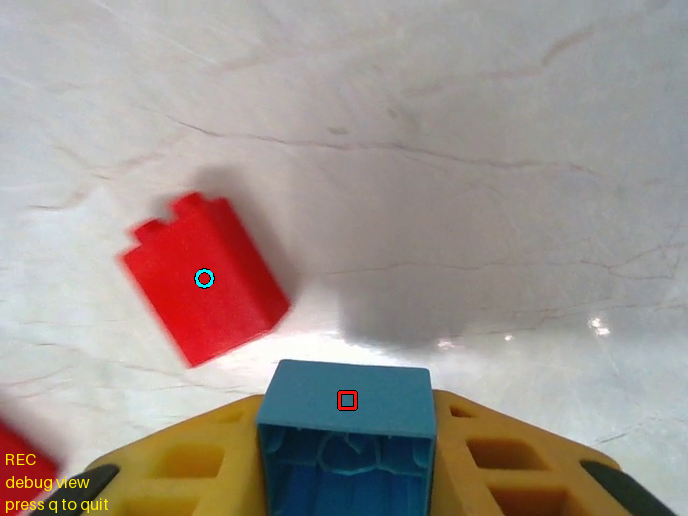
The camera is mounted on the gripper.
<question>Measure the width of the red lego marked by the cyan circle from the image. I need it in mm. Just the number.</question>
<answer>34</answer>
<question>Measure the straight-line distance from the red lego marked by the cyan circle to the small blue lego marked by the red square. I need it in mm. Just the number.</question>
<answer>54</answer>
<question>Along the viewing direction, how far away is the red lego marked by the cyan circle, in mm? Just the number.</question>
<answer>111</answer>
